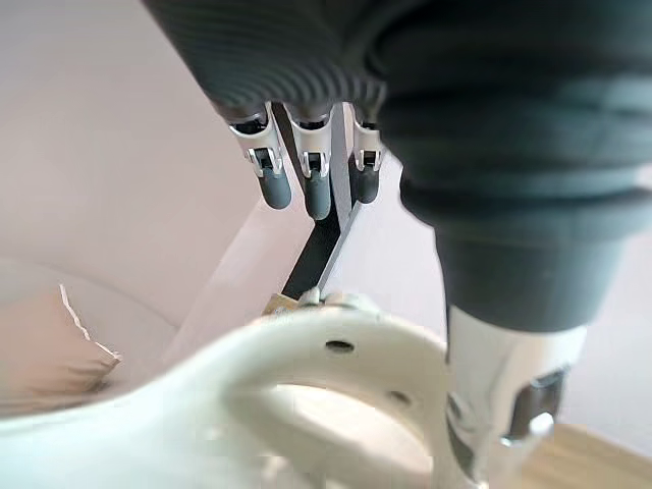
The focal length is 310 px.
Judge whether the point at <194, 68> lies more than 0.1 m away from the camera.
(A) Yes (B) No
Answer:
B
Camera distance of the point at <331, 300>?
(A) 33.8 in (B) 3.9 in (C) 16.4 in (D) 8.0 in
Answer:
D
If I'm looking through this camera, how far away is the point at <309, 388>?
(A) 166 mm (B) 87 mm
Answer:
A
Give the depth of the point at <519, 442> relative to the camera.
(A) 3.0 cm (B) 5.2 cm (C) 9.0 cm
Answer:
C
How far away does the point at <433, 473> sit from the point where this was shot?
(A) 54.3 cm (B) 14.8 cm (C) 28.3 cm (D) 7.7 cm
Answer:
B
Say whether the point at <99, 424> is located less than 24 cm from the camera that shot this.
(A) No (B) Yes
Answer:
B
